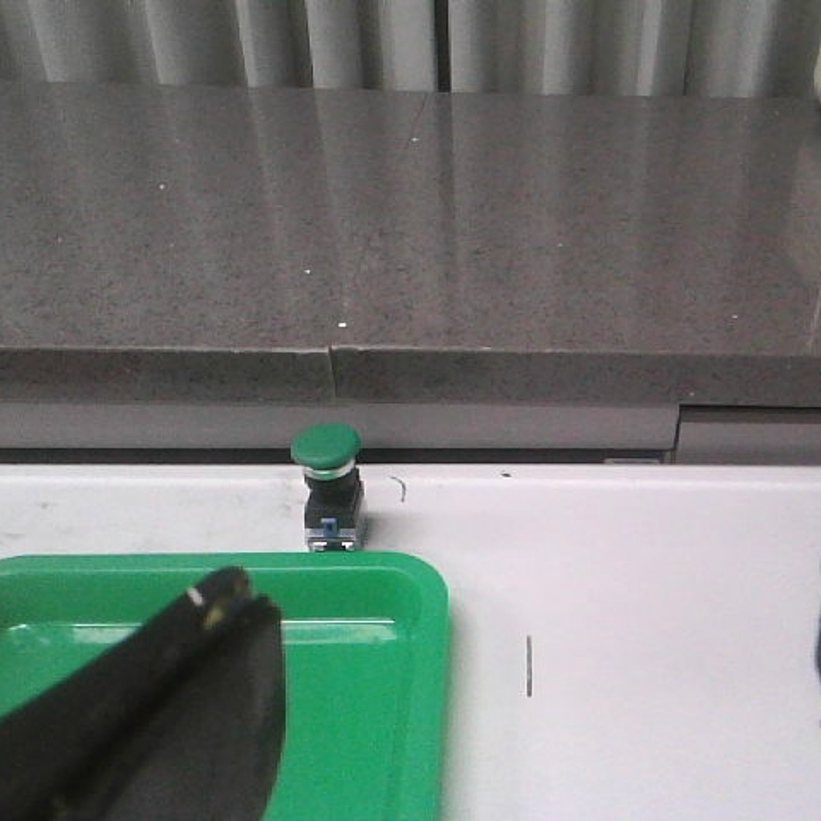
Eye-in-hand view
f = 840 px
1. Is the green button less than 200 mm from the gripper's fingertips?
nope
